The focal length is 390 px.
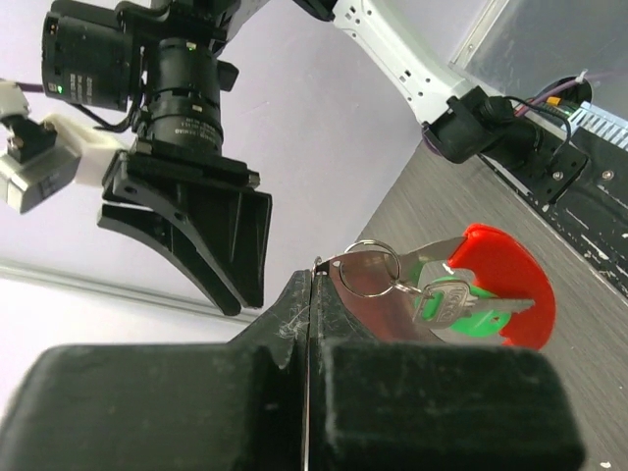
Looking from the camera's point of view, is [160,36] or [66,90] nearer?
[66,90]

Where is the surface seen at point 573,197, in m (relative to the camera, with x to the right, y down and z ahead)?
(0.307, -0.047, 0.449)

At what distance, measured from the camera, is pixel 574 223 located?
44.2cm

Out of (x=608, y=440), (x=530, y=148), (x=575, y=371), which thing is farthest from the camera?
(x=530, y=148)

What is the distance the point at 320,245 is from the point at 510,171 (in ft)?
1.742

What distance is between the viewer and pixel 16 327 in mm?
807

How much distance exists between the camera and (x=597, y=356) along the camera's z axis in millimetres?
384

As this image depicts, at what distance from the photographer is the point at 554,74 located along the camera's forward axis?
520 millimetres

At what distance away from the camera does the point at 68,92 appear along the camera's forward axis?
0.863ft

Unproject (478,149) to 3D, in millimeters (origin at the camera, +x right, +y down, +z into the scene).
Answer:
(204, -109, 476)

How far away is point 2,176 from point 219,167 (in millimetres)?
119

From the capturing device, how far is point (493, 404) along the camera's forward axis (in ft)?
0.103

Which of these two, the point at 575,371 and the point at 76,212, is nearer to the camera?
the point at 575,371

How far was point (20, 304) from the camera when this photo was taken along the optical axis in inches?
33.30

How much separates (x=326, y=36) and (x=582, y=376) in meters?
0.643

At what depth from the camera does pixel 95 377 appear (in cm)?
3.3

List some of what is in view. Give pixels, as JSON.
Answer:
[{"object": "green-headed key", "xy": [479, 324]}, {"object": "keyring", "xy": [371, 269]}, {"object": "red tag", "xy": [502, 287]}]

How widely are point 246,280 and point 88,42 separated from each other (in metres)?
0.192
